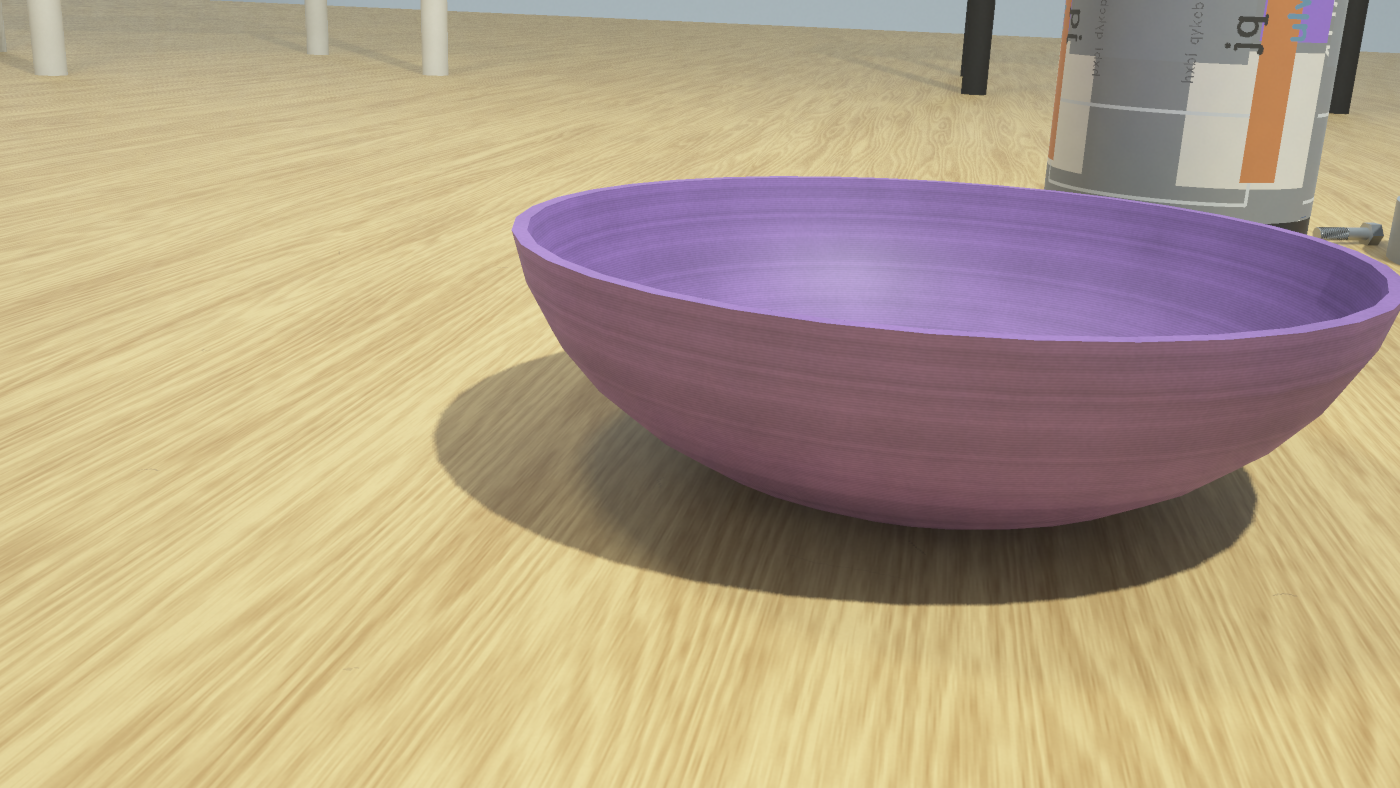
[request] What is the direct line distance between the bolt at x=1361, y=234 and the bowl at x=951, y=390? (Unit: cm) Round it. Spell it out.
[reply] Forty-seven centimetres
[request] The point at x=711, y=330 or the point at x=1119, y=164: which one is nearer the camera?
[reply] The point at x=711, y=330
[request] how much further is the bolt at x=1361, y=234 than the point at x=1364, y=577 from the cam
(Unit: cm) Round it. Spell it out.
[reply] Thirty-four centimetres
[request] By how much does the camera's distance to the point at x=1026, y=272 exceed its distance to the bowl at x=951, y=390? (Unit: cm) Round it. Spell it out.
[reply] Fifteen centimetres
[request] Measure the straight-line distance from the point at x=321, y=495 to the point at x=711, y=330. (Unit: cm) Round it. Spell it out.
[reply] Nine centimetres
